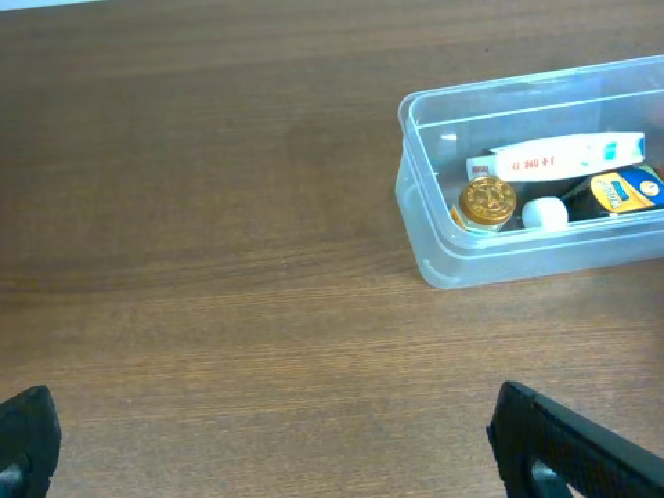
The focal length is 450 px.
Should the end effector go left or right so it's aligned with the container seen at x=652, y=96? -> right
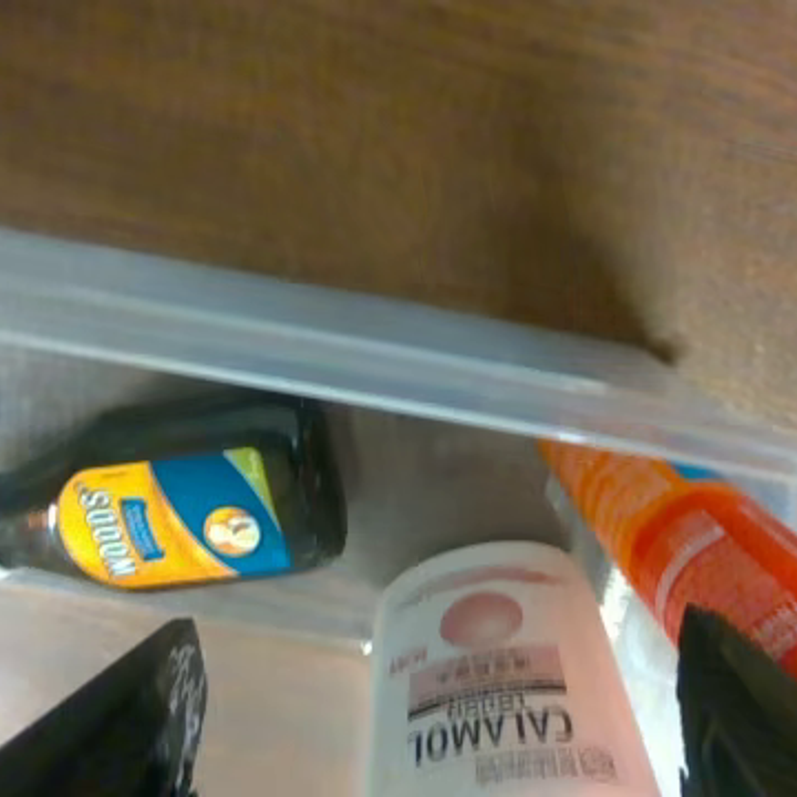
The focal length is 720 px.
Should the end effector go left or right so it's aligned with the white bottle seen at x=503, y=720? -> right
